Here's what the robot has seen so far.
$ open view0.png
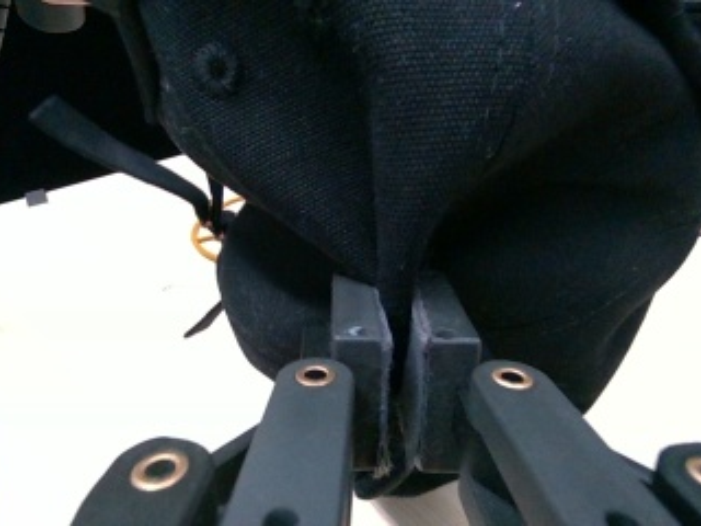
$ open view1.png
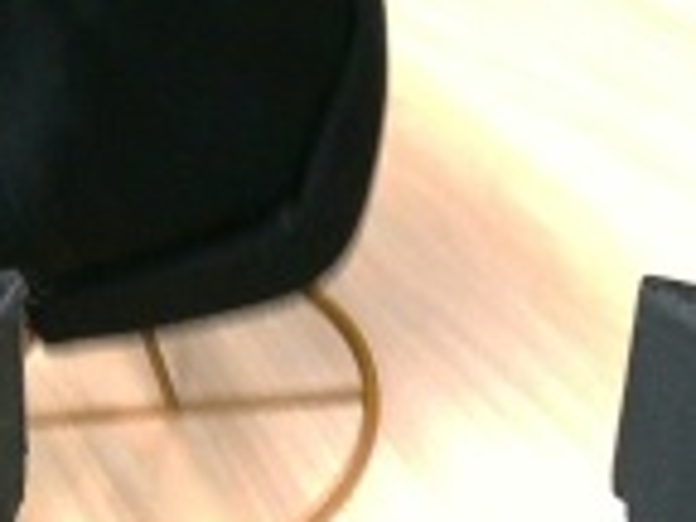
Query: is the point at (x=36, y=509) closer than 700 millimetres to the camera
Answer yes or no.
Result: yes
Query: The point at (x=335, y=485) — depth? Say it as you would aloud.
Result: three hundred sixty-three millimetres
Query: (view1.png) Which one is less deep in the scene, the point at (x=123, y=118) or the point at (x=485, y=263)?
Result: the point at (x=123, y=118)
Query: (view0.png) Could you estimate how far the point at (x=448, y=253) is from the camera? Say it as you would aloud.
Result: ninety-seven millimetres
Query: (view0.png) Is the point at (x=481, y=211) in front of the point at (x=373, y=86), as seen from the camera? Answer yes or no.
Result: no
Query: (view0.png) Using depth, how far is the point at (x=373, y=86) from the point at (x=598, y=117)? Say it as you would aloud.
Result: thirty-nine millimetres
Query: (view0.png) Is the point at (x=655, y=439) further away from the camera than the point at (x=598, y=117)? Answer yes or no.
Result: yes
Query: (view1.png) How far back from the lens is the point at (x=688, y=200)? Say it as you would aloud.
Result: four hundred forty-five millimetres
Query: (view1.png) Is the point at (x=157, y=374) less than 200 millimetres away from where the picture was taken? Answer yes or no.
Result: no
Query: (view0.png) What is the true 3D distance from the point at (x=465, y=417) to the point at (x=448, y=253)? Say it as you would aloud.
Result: thirty-five millimetres
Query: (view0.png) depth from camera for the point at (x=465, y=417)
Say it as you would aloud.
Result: seventy-three millimetres
